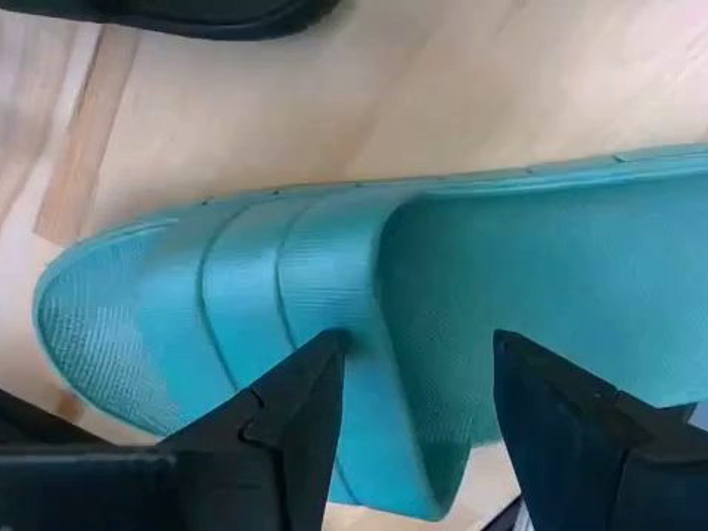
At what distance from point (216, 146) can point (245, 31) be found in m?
0.05

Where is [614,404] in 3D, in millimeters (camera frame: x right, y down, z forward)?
(38, 21, 68)

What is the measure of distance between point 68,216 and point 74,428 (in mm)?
110

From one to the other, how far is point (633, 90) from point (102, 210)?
206 millimetres

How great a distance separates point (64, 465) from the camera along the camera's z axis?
36 mm

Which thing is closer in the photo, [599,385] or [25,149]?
[599,385]

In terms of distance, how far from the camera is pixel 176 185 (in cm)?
19.1

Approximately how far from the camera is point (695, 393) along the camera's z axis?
0.17m

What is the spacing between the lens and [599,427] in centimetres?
6.2

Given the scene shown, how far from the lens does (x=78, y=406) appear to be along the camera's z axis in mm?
241

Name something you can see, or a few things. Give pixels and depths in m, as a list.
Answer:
- sage green slide (601,266): 0.156 m

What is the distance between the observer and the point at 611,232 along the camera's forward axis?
0.500 ft

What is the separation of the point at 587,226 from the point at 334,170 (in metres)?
0.09

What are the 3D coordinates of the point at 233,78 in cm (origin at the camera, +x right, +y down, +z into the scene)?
(-4.3, -6.6, 17.3)

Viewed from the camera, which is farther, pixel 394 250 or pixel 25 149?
pixel 25 149

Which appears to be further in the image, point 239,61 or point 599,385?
point 239,61

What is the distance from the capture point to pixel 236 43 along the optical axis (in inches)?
6.58

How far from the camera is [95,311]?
174 millimetres
